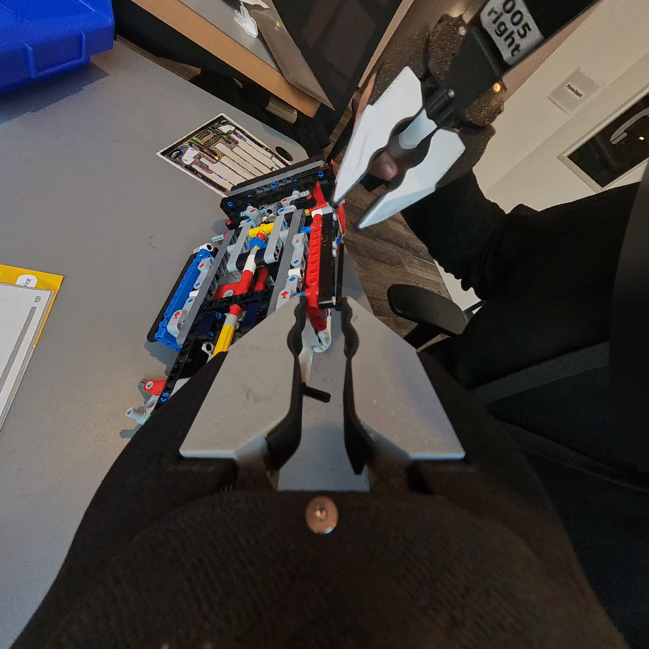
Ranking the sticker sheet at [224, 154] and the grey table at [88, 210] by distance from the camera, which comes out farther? the sticker sheet
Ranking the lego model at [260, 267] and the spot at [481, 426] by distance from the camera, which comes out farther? the lego model at [260, 267]
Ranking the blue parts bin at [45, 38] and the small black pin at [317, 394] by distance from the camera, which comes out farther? the blue parts bin
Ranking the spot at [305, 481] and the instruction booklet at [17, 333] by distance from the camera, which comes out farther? the spot at [305, 481]
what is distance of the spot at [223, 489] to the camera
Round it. about 6 centimetres
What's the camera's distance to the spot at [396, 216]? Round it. about 281 centimetres
